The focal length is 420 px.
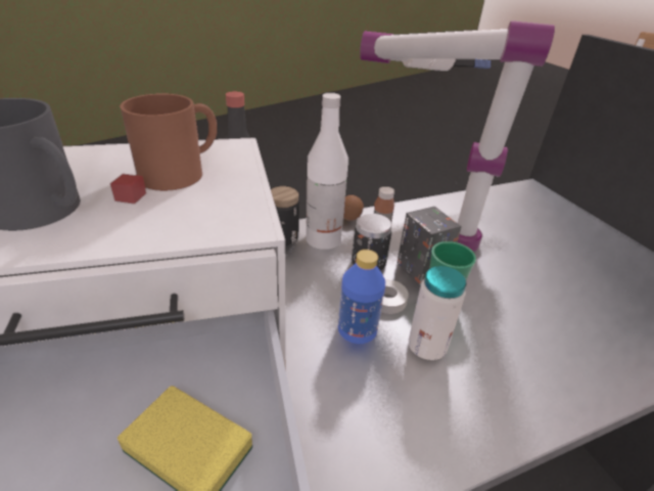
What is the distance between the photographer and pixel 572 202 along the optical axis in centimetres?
109.3

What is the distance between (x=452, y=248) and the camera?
0.737 m

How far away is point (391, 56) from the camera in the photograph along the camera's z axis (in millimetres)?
841

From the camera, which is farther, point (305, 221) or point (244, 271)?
point (305, 221)

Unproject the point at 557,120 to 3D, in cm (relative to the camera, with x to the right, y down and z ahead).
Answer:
(59.3, -32.2, 109.0)

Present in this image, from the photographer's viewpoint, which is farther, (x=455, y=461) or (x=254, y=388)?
(x=455, y=461)

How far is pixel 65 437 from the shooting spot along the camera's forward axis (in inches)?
17.02

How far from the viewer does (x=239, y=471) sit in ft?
1.358

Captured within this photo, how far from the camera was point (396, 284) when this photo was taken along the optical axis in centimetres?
76.9

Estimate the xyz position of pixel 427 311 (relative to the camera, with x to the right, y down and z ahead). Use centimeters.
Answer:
(14.3, 9.4, 60.3)

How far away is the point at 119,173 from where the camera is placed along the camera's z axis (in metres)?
0.537

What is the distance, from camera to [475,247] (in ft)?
2.905

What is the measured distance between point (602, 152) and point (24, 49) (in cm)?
272.7

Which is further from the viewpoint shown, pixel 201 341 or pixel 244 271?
pixel 201 341

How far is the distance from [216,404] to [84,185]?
301mm

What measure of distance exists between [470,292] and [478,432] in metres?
0.287

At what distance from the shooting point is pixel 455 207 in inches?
41.22

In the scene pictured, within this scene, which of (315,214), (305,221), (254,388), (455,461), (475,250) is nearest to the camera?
(254,388)

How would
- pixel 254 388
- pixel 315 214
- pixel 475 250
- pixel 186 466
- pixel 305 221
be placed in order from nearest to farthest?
1. pixel 186 466
2. pixel 254 388
3. pixel 315 214
4. pixel 475 250
5. pixel 305 221

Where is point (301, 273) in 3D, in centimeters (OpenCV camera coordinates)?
(-4.8, 5.4, 81.1)

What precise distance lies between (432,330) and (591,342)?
302 mm

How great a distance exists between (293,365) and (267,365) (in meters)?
0.127

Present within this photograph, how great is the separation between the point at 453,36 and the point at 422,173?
1.916 m
